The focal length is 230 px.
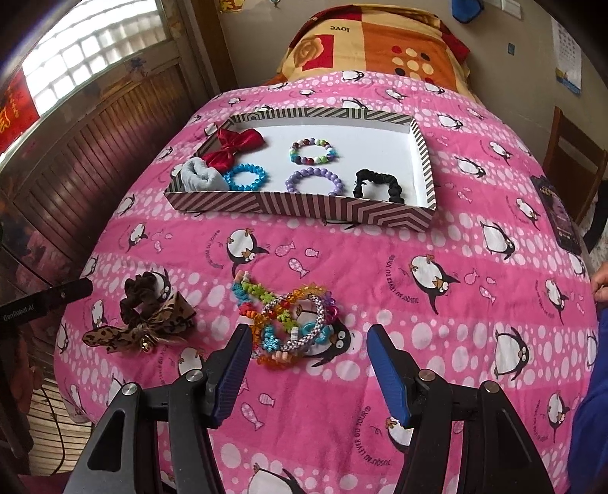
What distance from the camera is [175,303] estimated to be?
171mm

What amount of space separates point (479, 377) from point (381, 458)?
10.6 cm

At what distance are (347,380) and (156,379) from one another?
0.588 feet

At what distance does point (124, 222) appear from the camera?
11.84 inches

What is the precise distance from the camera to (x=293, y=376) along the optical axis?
0.171 metres

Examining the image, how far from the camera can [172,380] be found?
6.92 inches

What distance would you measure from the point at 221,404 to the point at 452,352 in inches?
7.05

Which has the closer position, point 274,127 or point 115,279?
point 115,279

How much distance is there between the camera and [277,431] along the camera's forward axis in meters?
0.148

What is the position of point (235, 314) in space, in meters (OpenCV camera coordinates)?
(-0.064, 0.041, 0.203)

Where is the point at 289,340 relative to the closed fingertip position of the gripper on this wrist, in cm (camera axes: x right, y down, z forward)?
(-1.4, 2.1, 5.5)

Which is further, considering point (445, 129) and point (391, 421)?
point (445, 129)

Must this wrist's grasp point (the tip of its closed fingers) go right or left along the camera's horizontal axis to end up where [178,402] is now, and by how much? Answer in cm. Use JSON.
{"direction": "left", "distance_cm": 4.2}

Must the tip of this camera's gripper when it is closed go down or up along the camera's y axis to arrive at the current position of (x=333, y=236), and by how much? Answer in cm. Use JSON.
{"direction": "up", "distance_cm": 6.9}

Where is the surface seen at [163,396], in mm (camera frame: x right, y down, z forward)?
(-52, 46, 64)

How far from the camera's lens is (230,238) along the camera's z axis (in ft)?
0.814

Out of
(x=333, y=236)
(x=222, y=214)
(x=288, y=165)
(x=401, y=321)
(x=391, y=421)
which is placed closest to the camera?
(x=391, y=421)

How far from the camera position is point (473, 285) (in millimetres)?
185

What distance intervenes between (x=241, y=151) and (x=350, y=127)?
0.608ft

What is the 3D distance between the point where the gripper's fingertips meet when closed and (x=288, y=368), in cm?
6.3

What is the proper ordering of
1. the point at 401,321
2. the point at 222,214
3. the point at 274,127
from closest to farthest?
the point at 401,321, the point at 222,214, the point at 274,127

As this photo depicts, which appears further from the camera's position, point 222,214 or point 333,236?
point 222,214

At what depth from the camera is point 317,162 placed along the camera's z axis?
28.8cm

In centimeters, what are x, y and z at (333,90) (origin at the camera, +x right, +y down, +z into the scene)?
(6.0, -38.8, 39.6)

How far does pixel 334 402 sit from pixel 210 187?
0.252 m

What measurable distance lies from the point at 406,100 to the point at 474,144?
0.167 metres

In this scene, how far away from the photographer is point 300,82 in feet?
1.426
